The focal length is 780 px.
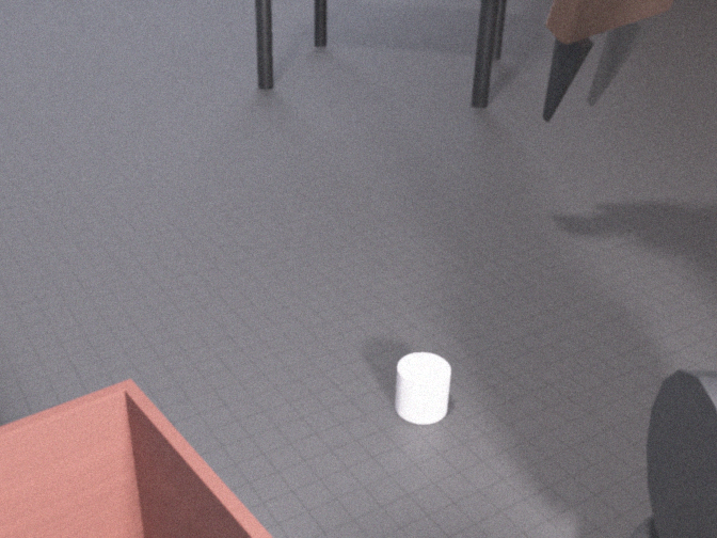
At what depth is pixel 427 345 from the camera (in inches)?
26.18

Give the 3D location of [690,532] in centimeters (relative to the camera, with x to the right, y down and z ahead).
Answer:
(15.3, 12.1, 36.0)

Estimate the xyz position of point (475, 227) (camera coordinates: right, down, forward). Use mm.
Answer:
(132, -46, 883)

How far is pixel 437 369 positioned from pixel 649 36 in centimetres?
163.5

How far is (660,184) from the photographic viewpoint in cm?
102.1

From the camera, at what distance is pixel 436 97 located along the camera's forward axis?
53.93 inches

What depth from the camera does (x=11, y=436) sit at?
0.964 feet

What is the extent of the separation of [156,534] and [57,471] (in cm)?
5.4

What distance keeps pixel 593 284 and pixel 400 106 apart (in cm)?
63.8

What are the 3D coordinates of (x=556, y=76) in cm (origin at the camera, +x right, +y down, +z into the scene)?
(19.1, -18.5, 75.3)

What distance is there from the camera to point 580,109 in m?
1.33

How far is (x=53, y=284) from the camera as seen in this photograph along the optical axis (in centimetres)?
74.1

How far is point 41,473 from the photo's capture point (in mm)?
308

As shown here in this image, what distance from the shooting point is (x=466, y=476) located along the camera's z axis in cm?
52.4

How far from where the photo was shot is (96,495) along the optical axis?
1.083 ft
